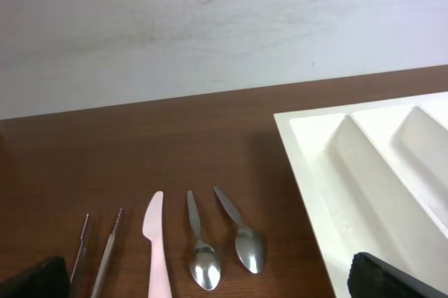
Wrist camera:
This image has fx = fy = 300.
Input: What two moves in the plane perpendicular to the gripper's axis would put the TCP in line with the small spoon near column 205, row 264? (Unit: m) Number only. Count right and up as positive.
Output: -0.005, -0.127
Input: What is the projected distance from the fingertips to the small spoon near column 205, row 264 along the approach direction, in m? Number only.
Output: 0.131
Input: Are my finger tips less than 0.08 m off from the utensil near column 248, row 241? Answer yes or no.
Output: no
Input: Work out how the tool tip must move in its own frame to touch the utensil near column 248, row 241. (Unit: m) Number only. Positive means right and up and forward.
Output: 0.036, -0.117, 0.151
